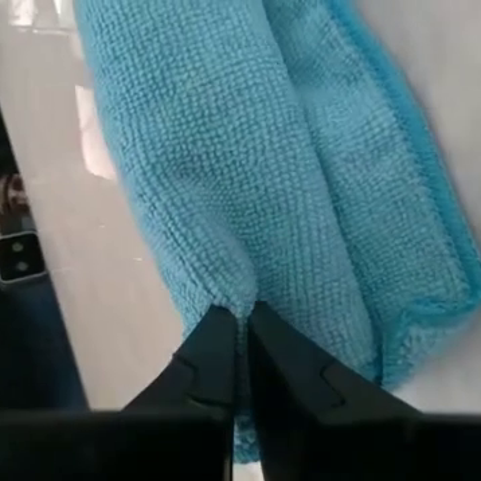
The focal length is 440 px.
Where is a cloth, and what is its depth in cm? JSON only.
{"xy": [229, 160], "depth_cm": 11.4}
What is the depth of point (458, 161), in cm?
10.9
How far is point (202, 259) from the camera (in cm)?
10.5
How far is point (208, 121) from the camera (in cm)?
11.4
